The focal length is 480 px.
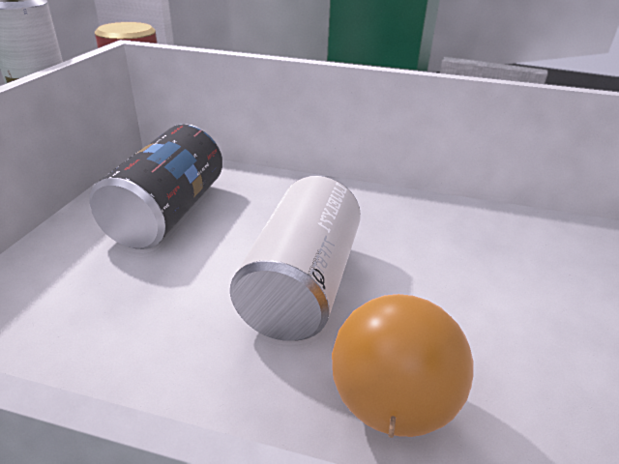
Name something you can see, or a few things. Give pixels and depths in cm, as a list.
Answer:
- can [156,187]: 37.0 cm

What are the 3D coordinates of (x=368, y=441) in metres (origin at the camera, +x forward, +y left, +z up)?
(0.261, -0.033, -0.115)

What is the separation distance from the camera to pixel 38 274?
14.46 inches

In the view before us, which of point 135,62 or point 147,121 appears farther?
point 147,121

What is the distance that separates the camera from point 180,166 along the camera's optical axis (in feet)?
1.317

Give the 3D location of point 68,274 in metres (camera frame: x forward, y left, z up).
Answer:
(0.368, 0.187, -0.033)

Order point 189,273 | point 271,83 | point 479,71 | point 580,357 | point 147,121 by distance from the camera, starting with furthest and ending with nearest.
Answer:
point 479,71, point 147,121, point 271,83, point 189,273, point 580,357

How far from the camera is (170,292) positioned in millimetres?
355

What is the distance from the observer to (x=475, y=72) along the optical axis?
7.741 ft

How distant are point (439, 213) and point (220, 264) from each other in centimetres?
21.6

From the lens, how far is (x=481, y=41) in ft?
12.800

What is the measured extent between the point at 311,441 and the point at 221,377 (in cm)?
6.9

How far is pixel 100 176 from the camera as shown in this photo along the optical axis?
0.491 metres

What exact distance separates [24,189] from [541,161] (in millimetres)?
461

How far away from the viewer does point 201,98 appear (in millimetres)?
503

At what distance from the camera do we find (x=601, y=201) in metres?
0.453

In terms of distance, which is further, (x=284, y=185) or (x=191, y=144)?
(x=284, y=185)

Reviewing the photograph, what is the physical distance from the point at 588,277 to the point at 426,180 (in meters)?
0.173
